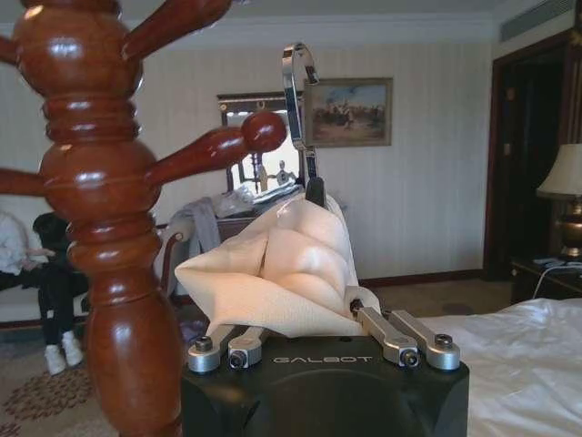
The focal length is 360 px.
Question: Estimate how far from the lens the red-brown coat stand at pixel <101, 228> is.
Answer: 0.9 feet.

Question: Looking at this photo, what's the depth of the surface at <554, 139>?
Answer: 10.5 feet.

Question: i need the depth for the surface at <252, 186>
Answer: 10.9 feet.

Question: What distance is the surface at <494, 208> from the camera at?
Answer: 11.5 feet.

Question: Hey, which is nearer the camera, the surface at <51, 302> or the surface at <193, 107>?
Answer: The surface at <51, 302>.

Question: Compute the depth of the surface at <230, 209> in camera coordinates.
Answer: 9.6 feet.

